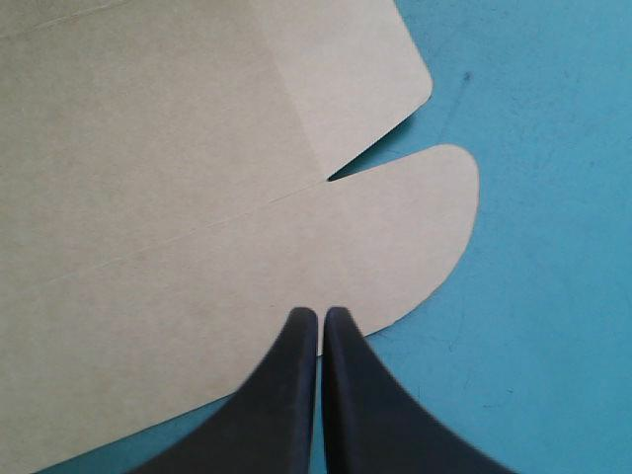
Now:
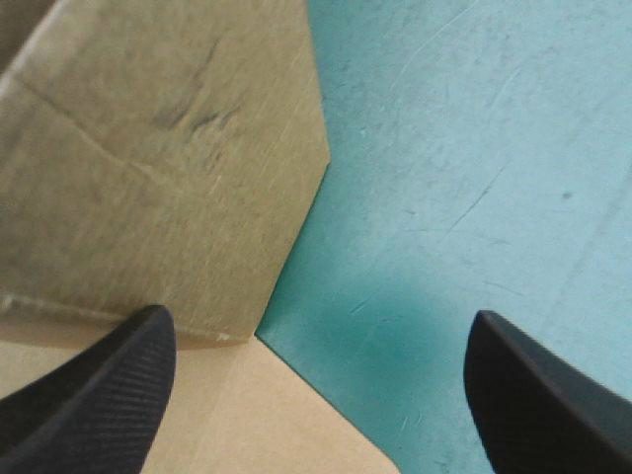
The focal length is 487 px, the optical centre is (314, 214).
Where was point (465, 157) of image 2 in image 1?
[365, 77]
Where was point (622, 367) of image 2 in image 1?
[477, 191]
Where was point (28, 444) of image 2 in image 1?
on the gripper
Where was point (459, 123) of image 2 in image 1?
[358, 57]
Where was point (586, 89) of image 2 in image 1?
[430, 38]
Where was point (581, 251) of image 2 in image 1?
[442, 127]
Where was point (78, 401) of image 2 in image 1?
on the gripper
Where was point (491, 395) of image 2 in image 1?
on the gripper
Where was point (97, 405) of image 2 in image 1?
on the gripper
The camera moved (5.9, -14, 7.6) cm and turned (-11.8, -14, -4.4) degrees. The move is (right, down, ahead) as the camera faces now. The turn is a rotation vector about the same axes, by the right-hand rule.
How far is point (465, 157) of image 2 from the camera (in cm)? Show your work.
Same point in image 1: (365, 77)
Lens distortion: small
With the camera's turn undone = (365, 77) rotated by (11.8, 14, 4.4) degrees = (518, -43)
Shift in y = -43 - 157 = -200 px
Pixels from centre = -43 - 214 = -257 px
Depth = (focal length * move down - pixels from centre * move ahead) / shift = (487 * (-14) - (-257) * 7.6) / (-200) = (-6818 - (-1953.2)) / (-200) = -4864.8 / (-200) = 24.3 cm
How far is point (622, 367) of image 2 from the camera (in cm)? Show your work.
Same point in image 1: (477, 191)
Lens distortion: small
With the camera's turn undone = (477, 191) rotated by (11.8, 14, 4.4) degrees = (638, 98)
Shift in y = 98 - 367 = -269 px
Pixels from centre = 98 - 214 = -116 px
Depth = (focal length * move down - pixels from centre * move ahead) / shift = (487 * (-14) - (-116) * 7.6) / (-269) = (-6818 - (-881.6)) / (-269) = -5936.4 / (-269) = 22.1 cm
